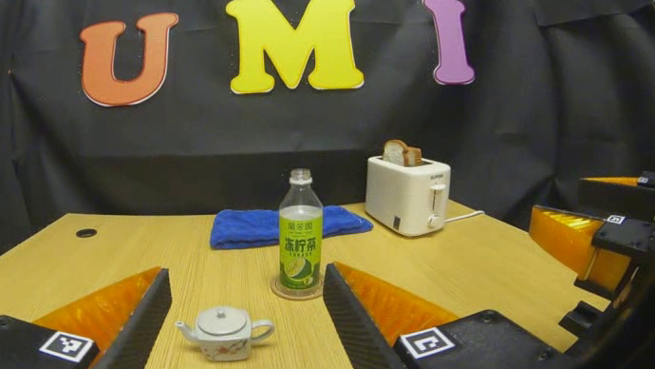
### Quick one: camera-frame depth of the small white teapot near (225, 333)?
24.4 cm

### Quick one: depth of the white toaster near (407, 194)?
57.4 cm

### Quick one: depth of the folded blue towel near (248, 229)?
58.2 cm

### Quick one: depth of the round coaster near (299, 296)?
40.7 cm

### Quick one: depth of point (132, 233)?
56.9 cm

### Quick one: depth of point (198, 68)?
64.9 cm

